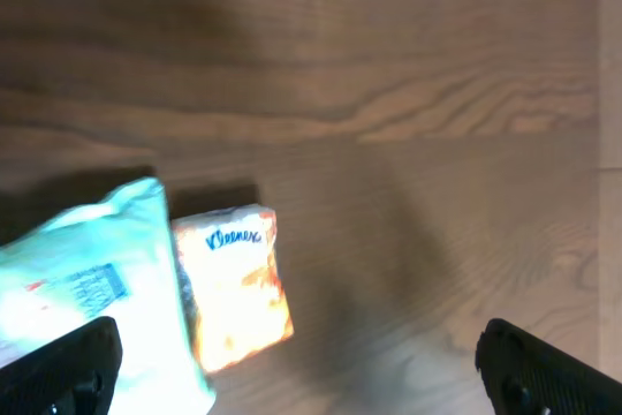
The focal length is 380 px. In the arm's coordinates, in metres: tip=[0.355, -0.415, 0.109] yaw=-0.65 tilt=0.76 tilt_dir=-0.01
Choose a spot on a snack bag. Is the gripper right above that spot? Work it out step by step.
Snack bag: at (227, 263)
Spot straight below the gripper: (173, 278)
Gap right in the image: about 0.024 m
Gap up in the image: about 0.005 m
Image right, in the arm's axes = (cos(yaw), sin(yaw)) = (cos(-0.65), sin(-0.65)) = (0.796, -0.605)
Image up, in the arm's axes = (-sin(yaw), cos(yaw)) = (0.605, 0.796)
Move = gap right * image right + gap up * image up = 0.024 * (0.796, -0.605) + 0.005 * (0.605, 0.796) = (0.022, -0.011) m
Target = tip + move = (0.355, -0.415) + (0.022, -0.011) = (0.377, -0.426) m
Length of the move = sqrt(0.022^2 + (-0.011)^2) = 0.025 m
Lined up (within 0.02 m)? 0.025 >= 0.02, so no
